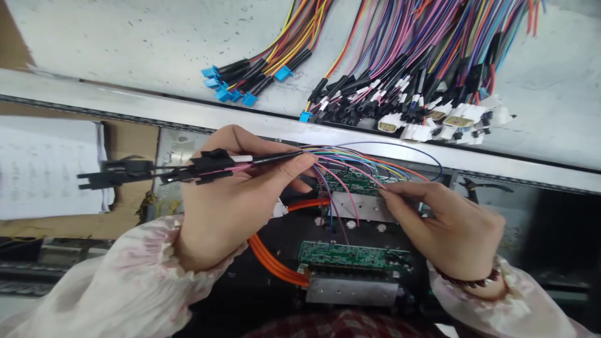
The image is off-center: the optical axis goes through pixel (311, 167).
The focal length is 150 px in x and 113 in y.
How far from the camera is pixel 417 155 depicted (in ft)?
0.688

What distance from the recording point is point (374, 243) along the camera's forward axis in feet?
0.690

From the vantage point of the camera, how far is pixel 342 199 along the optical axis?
0.569 feet

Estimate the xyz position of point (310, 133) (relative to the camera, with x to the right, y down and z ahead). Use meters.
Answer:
(-0.001, -0.060, 0.193)

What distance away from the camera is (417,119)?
0.189 metres

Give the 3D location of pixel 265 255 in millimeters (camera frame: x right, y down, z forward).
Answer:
(-56, 140, 177)

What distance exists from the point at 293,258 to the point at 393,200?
0.557 feet

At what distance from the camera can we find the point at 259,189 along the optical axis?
0.323ft

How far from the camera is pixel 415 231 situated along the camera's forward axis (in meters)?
0.137

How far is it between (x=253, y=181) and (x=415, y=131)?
0.217 meters

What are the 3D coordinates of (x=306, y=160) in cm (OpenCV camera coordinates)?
(-0.5, -0.8, 11.7)

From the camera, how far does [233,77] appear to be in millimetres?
202

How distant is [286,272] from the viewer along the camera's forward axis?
181 millimetres

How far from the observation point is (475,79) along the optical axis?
0.179m
